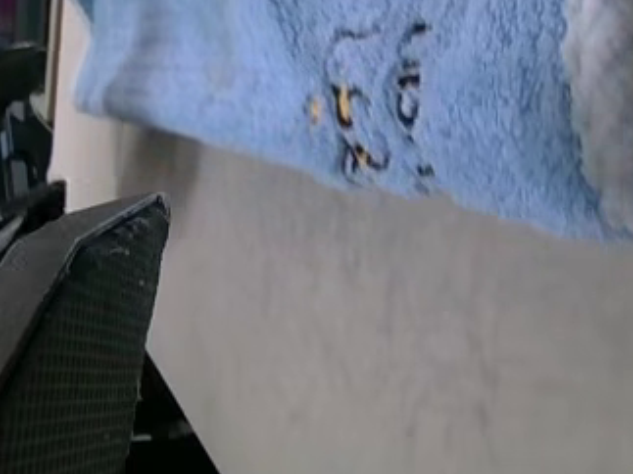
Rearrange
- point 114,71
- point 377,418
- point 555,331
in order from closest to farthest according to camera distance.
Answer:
point 555,331 → point 377,418 → point 114,71

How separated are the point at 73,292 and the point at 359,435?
11.9cm

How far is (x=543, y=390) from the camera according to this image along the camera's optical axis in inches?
5.01

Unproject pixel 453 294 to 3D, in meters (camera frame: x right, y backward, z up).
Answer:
(0.026, -0.150, -0.011)

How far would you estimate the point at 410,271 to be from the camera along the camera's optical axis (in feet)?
0.535

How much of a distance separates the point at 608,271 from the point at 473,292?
0.112ft

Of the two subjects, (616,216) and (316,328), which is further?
(316,328)

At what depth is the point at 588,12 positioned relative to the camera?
73 millimetres

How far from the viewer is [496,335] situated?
13.8cm

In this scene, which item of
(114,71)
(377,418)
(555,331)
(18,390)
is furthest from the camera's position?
(114,71)

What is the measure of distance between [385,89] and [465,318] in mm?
53

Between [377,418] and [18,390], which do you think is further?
[377,418]

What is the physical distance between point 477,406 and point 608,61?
85 millimetres

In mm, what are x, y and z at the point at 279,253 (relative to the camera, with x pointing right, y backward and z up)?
(-10, -222, -4)

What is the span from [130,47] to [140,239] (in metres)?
0.193

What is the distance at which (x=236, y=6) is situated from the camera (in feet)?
0.551

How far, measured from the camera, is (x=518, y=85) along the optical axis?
3.20 inches

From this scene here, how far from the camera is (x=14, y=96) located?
14.64 inches

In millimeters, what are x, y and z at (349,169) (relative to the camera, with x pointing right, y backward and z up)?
(6, -130, 11)

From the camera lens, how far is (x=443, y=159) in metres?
0.096

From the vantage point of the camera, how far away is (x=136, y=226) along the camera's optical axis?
0.297ft

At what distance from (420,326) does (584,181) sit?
85mm

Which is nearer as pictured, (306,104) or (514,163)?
(514,163)
